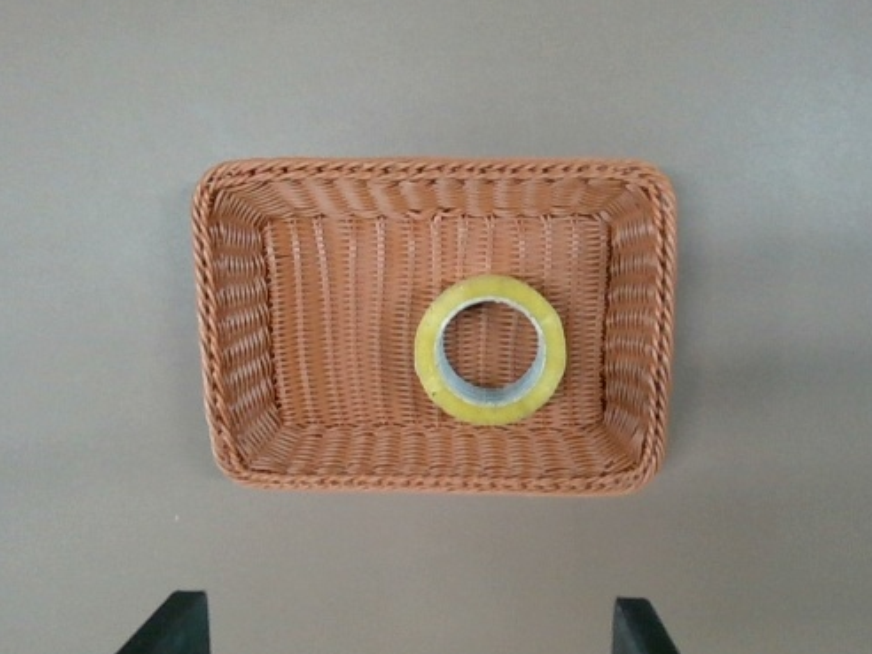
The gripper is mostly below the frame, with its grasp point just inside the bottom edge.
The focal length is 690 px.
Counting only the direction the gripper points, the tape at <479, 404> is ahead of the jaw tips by 14.0 in.
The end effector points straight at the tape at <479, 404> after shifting 1.1 in to the right and 0.4 in up.
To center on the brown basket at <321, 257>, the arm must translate left.
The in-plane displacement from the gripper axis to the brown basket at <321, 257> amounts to 3.8 in to the left and 4.8 in up.
